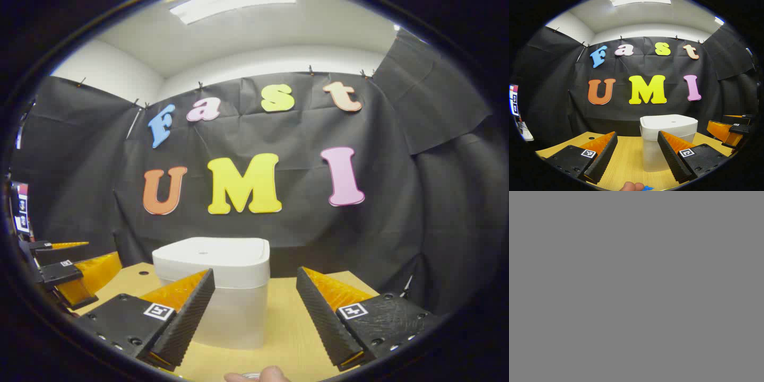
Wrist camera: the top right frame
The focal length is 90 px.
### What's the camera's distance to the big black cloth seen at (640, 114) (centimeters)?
It's about 68.3 cm away.

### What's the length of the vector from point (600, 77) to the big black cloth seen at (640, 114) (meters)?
Straight line: 0.551 m.

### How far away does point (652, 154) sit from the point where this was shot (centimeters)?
20.1 cm, roughly.

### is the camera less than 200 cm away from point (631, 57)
yes

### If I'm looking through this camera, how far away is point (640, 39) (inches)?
About 33.6 in.

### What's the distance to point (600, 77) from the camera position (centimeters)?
The camera is 78.1 cm from point (600, 77).

